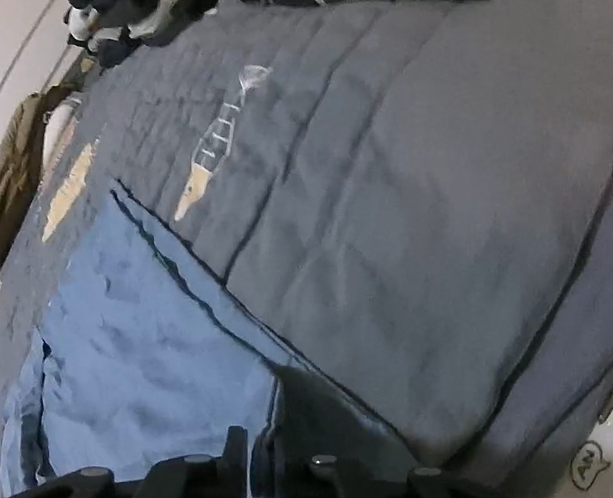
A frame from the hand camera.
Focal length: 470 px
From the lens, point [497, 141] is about 16 cm away.
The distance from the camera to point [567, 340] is 13 cm.
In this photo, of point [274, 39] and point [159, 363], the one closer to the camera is point [159, 363].
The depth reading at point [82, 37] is 107 cm.
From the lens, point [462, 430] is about 14 cm away.
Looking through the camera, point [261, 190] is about 27 cm away.
